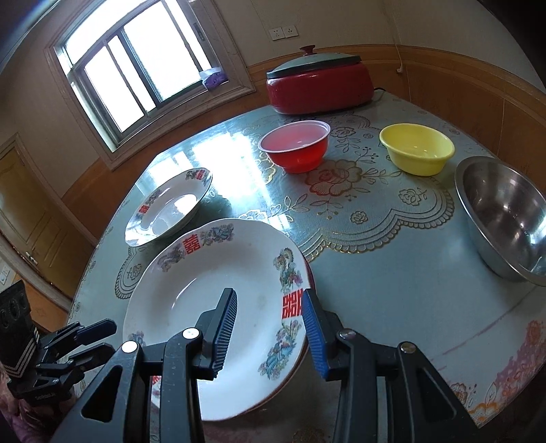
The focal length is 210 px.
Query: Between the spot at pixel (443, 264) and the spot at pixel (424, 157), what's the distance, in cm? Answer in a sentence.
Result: The spot at pixel (443, 264) and the spot at pixel (424, 157) sit about 13.3 cm from each other.
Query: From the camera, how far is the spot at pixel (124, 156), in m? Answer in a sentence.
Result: The spot at pixel (124, 156) appears at a camera distance of 1.357 m.
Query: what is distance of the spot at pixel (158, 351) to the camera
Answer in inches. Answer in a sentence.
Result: From where the picture was taken, the spot at pixel (158, 351) is about 2.7 in away.
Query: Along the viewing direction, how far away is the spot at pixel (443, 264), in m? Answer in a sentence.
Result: The spot at pixel (443, 264) appears at a camera distance of 0.153 m.
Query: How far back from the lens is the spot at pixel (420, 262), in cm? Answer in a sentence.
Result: Seen from the camera, the spot at pixel (420, 262) lies at a depth of 16.5 cm.
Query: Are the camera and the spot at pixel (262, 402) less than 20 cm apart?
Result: yep
